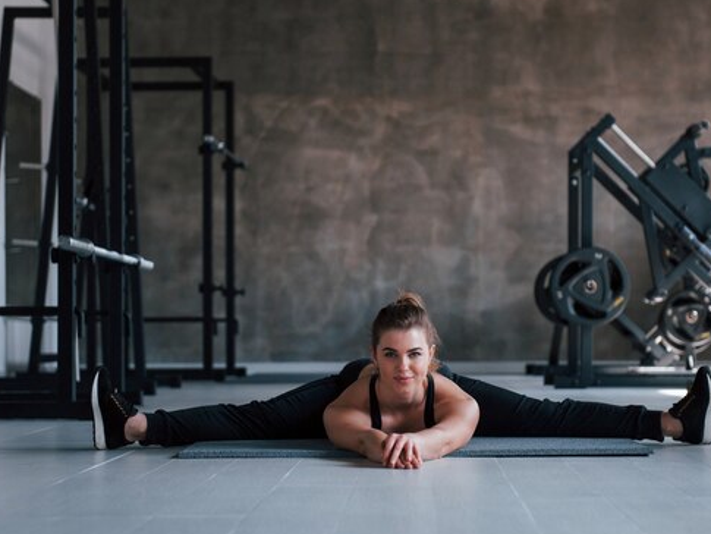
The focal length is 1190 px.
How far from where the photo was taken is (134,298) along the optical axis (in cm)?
694

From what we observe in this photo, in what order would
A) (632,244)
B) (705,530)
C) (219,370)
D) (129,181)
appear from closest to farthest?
(705,530) → (129,181) → (219,370) → (632,244)

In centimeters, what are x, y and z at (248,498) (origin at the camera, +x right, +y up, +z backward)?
(-24, -52, -268)

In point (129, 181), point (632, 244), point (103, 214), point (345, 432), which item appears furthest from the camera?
point (632, 244)

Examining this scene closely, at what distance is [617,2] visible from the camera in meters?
10.8

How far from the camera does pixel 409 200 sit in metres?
10.8

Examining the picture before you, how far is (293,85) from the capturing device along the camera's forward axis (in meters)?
10.9

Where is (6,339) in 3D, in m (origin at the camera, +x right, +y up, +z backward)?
(-2.58, -0.54, -8.92)

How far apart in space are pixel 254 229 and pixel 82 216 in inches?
163

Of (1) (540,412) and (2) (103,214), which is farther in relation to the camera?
(2) (103,214)

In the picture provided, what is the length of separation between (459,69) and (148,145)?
291cm

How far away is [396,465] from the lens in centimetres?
312

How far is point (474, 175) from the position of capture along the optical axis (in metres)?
10.8

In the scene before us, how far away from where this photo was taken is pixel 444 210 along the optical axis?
1082cm

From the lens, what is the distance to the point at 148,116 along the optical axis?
1097cm

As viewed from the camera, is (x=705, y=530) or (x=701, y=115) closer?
(x=705, y=530)

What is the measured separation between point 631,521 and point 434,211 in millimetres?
8568

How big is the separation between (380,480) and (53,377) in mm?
4549

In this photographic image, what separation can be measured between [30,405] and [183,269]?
230 inches

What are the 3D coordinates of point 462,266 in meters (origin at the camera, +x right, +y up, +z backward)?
(0.97, 0.01, -10.79)

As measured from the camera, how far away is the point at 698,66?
10.8 meters

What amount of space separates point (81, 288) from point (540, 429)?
11.0ft

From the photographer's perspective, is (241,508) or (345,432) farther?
(345,432)
